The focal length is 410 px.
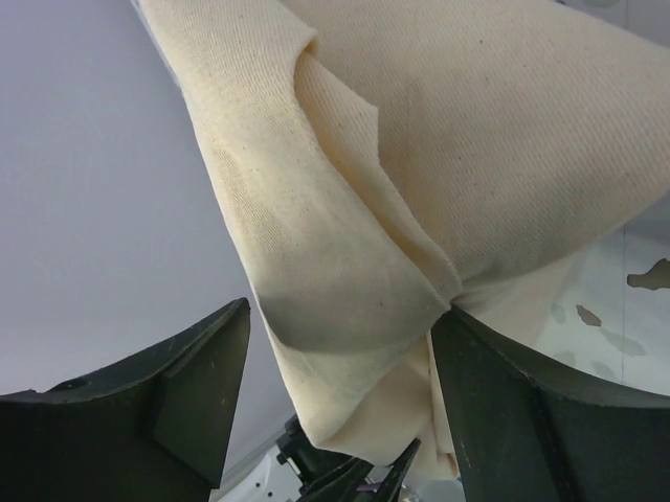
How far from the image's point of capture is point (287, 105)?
3.34 inches

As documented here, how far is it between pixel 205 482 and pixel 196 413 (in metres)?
0.020

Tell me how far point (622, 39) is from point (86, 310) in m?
0.717

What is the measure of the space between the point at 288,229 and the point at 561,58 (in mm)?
71

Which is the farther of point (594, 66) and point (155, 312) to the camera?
point (155, 312)

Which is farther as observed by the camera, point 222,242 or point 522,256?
point 222,242

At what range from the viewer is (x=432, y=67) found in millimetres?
93

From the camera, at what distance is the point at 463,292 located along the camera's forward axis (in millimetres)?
113

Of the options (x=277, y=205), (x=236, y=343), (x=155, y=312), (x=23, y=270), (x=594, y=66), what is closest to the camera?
(x=594, y=66)

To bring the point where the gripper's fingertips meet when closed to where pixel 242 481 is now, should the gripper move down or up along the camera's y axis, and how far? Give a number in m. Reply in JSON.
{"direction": "down", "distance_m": 0.258}

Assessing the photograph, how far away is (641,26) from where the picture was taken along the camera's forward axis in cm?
9.9

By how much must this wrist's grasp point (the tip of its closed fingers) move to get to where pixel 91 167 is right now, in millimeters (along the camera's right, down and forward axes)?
(-352, -144, 422)

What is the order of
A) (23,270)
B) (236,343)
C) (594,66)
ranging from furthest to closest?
(23,270)
(236,343)
(594,66)

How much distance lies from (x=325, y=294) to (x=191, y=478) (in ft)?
0.176

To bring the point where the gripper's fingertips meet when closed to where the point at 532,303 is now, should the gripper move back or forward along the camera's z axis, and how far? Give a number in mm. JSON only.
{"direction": "forward", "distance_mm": 22}

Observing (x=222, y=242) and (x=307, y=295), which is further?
(x=222, y=242)

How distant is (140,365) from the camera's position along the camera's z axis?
0.086 m

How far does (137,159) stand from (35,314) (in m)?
0.270

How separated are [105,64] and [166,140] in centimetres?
12.1

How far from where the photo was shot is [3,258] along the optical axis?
55.3cm

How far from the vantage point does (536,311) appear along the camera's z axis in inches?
7.01

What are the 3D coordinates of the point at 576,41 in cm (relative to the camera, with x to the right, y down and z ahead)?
(4.5, -4.2, 7.8)

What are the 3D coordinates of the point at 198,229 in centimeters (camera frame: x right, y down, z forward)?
(-23.7, -4.6, 67.3)

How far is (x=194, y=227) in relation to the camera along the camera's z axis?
669 mm

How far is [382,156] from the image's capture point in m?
0.100

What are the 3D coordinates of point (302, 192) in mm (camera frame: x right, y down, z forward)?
(-10, -15, 97)

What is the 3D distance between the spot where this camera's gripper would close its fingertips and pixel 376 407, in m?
0.070
